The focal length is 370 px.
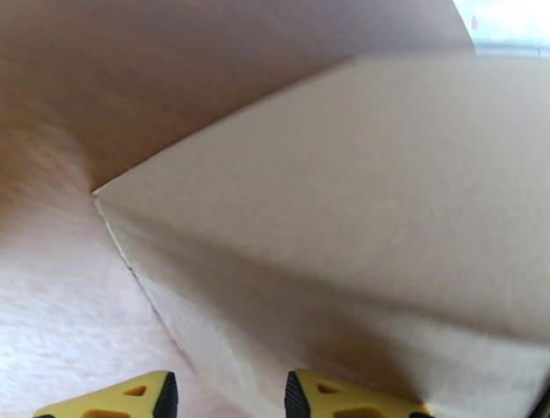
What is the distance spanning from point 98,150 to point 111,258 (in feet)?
0.157

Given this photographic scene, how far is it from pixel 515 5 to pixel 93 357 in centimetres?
78.7

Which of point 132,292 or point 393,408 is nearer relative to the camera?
point 393,408

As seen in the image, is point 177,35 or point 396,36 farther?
point 396,36

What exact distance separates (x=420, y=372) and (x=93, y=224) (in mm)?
135

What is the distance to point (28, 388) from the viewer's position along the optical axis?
0.125 meters

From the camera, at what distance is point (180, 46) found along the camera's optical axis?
0.160 metres

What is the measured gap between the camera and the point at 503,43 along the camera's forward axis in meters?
0.618

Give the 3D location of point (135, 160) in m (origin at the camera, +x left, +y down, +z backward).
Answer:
(0.061, -0.021, -0.154)

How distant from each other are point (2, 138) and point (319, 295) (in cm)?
12.5

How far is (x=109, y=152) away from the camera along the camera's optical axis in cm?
14.4

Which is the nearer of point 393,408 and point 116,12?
point 393,408

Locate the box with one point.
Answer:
[392, 211]

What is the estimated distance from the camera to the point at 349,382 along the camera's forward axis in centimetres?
8.2

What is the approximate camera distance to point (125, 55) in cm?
14.1

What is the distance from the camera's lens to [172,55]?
0.520 ft

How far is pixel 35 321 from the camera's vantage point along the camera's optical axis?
0.417 feet

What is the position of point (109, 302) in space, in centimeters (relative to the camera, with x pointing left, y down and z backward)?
(7.5, 4.4, -15.3)
